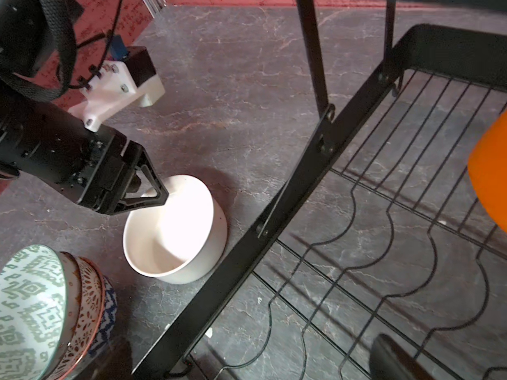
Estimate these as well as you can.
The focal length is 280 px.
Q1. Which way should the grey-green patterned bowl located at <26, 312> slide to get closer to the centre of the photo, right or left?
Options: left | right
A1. right

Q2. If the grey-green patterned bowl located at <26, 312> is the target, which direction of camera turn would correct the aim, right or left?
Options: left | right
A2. left

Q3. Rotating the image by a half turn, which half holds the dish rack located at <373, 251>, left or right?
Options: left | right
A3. left

